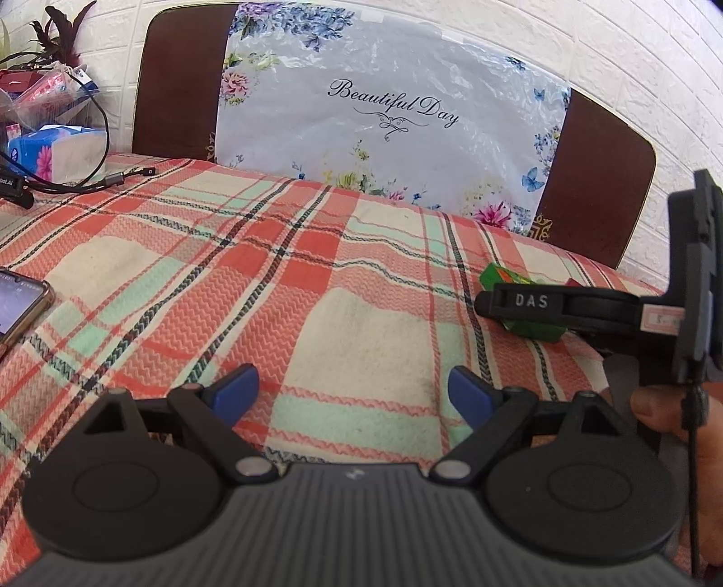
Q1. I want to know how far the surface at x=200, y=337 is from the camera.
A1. About 16.2 cm.

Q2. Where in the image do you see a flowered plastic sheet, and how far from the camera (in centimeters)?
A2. x=384, y=118, 39.3 cm

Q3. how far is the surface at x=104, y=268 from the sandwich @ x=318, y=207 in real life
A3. I can't see the sandwich here.

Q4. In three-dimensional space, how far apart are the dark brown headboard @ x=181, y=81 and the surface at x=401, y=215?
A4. About 37.6 cm.

